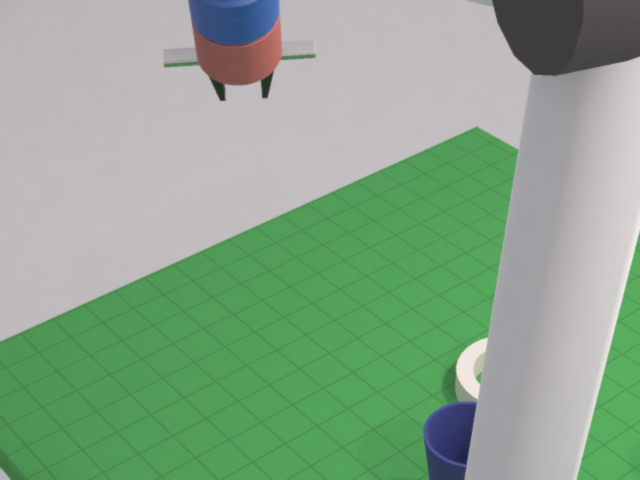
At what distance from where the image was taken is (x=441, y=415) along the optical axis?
3.619 ft

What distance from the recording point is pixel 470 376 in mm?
1234

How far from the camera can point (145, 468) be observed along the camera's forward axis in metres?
1.176

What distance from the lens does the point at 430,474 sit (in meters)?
1.089

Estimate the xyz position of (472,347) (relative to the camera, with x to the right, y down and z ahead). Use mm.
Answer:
(145, 102, 1268)

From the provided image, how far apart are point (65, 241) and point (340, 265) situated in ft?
5.501

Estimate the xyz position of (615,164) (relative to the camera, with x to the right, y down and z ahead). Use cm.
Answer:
(12.0, -3.1, 54.1)

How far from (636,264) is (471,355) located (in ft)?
0.856

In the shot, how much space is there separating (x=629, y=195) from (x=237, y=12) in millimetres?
458

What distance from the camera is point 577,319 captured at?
60.0 cm

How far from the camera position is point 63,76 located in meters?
3.625

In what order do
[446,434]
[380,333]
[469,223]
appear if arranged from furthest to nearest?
[469,223]
[380,333]
[446,434]

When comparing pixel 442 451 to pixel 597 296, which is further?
pixel 442 451

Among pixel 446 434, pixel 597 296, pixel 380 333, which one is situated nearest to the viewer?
pixel 597 296

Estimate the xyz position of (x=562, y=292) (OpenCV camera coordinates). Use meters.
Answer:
(0.107, 0.023, 0.589)

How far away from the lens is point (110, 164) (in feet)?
10.669

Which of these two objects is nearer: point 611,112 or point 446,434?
point 611,112

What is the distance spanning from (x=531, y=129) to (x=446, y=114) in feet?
9.509

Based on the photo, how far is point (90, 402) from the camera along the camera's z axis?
1.247 m

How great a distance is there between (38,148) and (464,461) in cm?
237.1

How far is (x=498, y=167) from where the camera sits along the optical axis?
5.166 feet

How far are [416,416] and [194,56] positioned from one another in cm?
40.4
